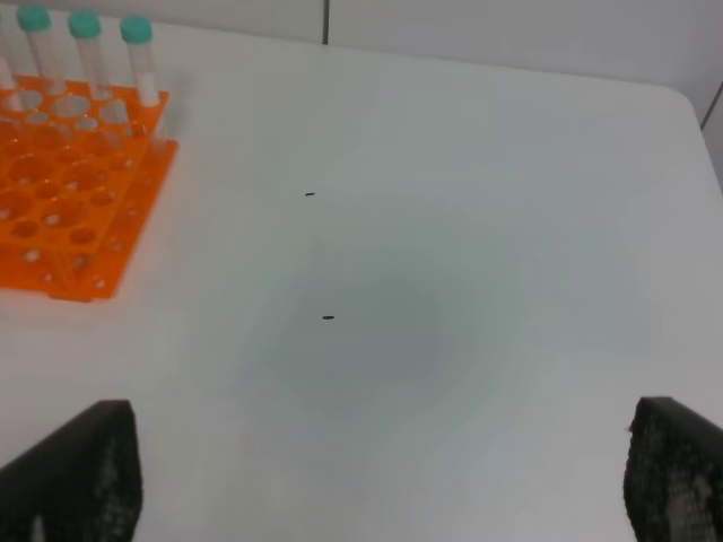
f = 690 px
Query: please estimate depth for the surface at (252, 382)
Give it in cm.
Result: I'd say 43.5 centimeters.
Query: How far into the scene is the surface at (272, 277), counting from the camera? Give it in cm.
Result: Around 49.2 centimeters.
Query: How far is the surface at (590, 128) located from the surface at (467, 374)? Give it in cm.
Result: About 30.5 centimeters, straight-line.
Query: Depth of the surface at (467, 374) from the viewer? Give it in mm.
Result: 448 millimeters from the camera.
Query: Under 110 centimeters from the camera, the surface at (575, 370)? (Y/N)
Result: Y.
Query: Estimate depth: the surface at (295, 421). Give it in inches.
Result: 16.5 inches from the camera.
